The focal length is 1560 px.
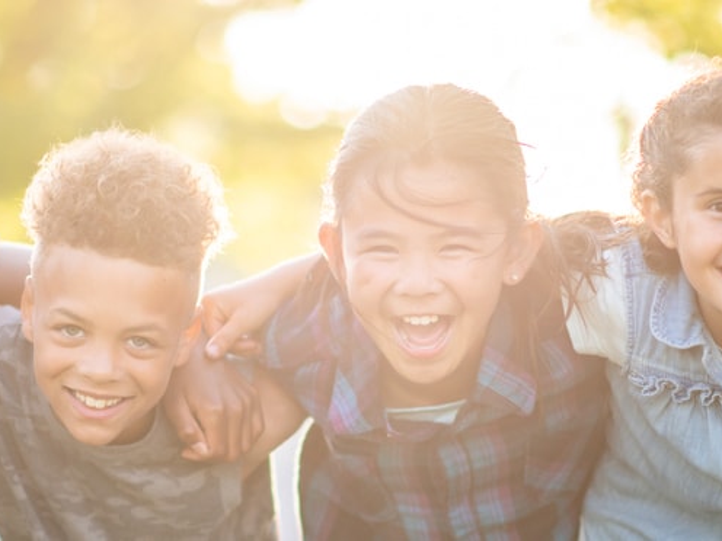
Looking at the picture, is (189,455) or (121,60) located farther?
(121,60)

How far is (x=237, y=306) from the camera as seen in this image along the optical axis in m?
3.18

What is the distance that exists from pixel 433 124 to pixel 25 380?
96 centimetres

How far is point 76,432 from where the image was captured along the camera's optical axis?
305 cm

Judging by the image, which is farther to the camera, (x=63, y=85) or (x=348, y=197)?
(x=63, y=85)

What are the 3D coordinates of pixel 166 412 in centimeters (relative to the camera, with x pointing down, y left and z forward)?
(29, 39, 314)

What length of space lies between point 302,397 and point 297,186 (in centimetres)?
753

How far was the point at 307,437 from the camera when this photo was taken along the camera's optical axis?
337 cm

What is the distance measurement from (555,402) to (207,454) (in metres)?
0.70

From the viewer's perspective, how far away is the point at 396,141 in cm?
300

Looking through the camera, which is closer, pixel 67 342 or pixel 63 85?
pixel 67 342

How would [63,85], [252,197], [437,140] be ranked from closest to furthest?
[437,140]
[63,85]
[252,197]

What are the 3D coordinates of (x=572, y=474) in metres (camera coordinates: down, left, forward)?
(0.42, -0.43, 3.19)

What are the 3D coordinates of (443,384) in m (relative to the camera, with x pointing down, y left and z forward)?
(0.23, -0.17, 3.15)

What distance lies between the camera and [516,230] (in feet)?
9.99

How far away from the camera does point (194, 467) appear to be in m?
3.16

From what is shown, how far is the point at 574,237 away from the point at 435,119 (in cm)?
37

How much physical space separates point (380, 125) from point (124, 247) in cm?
55

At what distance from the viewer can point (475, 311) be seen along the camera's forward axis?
3001mm

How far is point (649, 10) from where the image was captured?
634cm

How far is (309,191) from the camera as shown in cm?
1085

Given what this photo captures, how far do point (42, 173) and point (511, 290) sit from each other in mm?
979

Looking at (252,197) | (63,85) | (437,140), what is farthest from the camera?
(252,197)
